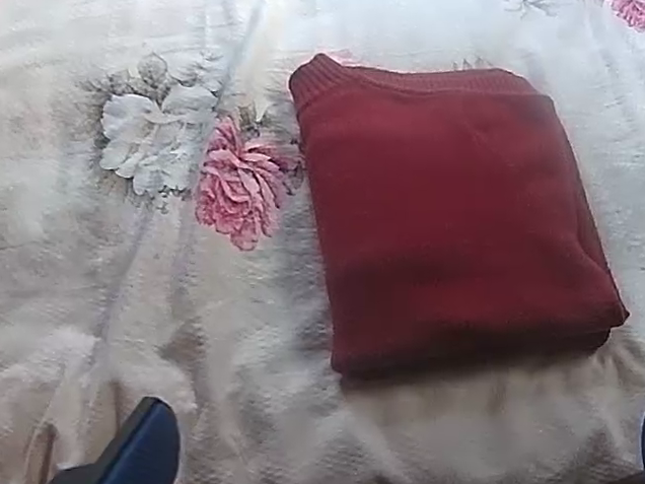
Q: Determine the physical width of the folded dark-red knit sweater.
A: About 23.2 cm
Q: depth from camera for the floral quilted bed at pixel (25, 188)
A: About 48.8 cm
